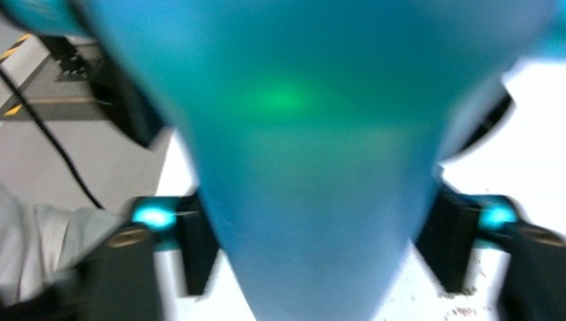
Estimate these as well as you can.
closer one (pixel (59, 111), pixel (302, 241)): pixel (302, 241)
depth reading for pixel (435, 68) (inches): 1.9
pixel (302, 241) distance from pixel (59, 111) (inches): 65.1
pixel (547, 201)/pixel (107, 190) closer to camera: pixel (547, 201)
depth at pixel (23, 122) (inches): 51.9
